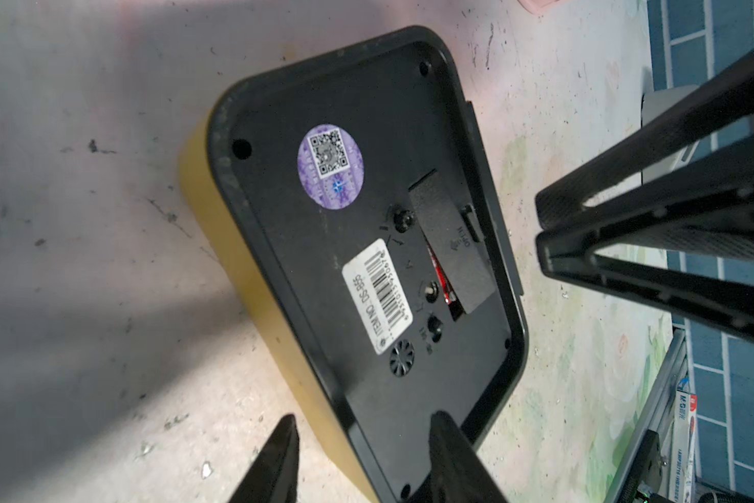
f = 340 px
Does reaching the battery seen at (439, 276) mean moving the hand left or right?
Right for the battery seen at (439, 276).

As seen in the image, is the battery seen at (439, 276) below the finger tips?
No.

